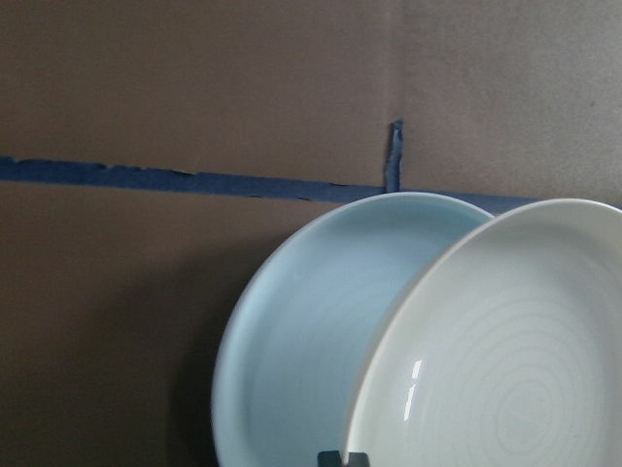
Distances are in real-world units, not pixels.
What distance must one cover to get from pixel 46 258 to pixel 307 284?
109 mm

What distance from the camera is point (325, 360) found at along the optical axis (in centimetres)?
21.4

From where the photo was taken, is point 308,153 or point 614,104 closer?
point 308,153

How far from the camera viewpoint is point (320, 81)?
220 mm

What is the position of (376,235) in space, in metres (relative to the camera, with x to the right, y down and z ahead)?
(0.031, -0.003, 0.214)

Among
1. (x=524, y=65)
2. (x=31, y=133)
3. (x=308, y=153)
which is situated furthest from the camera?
(x=524, y=65)

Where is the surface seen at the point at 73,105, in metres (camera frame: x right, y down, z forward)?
(-0.097, -0.056, 0.187)

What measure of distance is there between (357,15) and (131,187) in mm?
136

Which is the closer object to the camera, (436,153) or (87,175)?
(87,175)

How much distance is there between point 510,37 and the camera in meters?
0.254

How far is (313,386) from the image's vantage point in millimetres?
213

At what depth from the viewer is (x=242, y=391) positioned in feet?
0.658

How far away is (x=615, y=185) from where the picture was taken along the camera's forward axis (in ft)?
0.917

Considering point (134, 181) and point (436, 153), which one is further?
point (436, 153)

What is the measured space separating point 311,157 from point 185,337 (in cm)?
10.1

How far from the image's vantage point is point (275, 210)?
0.213 meters

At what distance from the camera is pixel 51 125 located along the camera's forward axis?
0.184 metres

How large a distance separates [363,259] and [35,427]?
0.506 feet

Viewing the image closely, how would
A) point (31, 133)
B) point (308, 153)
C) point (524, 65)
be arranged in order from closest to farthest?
point (31, 133), point (308, 153), point (524, 65)

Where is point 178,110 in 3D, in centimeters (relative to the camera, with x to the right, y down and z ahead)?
(-5.8, -5.7, 20.0)

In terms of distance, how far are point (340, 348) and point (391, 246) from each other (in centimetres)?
5.4

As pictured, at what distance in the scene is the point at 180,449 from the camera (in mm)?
200

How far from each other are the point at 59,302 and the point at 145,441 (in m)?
0.069
